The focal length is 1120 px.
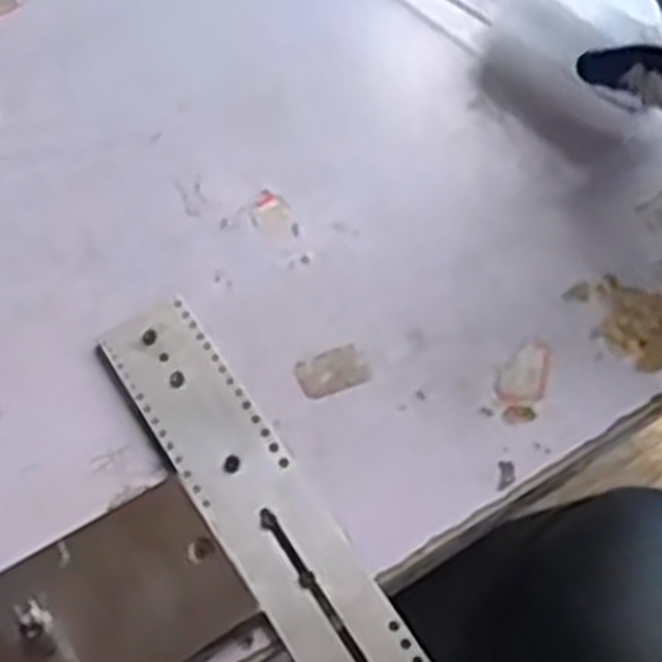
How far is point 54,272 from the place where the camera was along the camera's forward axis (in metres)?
0.599

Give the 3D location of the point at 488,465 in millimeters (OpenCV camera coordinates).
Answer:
(74, 64, 543)

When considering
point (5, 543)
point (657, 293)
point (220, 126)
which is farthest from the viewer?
point (220, 126)

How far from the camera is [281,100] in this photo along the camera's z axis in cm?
66.7

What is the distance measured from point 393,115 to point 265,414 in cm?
20.9

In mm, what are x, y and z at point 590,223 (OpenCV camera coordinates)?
(138, -57, 619)

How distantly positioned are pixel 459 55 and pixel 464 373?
218mm

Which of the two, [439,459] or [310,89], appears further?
[310,89]

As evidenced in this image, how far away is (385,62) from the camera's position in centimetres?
68.3

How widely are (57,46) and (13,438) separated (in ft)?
0.904

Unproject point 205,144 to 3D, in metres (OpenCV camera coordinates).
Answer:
(-0.073, -0.109, 0.650)

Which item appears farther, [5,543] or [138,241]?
[138,241]

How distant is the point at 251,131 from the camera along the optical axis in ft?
2.152

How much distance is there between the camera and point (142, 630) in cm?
49.8

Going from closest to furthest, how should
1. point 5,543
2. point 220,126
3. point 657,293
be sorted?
point 5,543
point 657,293
point 220,126

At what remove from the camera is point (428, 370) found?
57.1cm

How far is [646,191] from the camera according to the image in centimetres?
62.6

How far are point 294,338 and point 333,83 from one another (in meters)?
0.181

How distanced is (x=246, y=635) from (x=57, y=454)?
0.431 feet

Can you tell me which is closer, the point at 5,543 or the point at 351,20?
the point at 5,543

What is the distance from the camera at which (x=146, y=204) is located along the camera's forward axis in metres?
0.624

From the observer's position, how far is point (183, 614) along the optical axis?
0.500 m

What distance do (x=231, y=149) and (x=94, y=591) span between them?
0.272 meters
